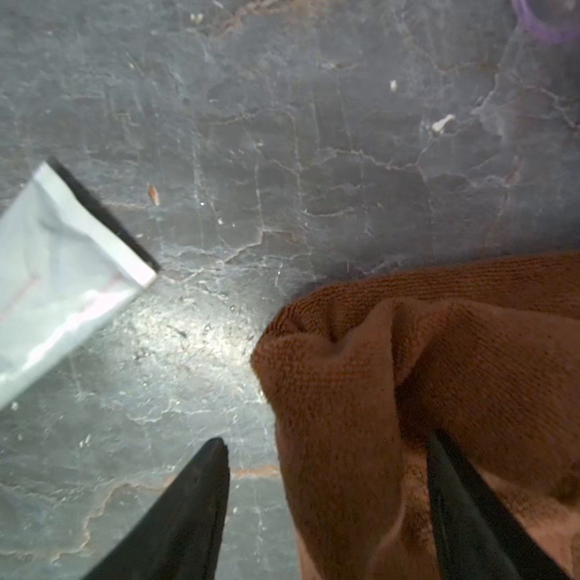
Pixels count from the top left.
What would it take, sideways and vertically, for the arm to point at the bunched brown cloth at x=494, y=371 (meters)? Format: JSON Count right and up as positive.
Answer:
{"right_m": 0.045, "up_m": 0.030}
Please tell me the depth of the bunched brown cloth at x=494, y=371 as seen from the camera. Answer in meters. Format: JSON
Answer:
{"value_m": 0.086}
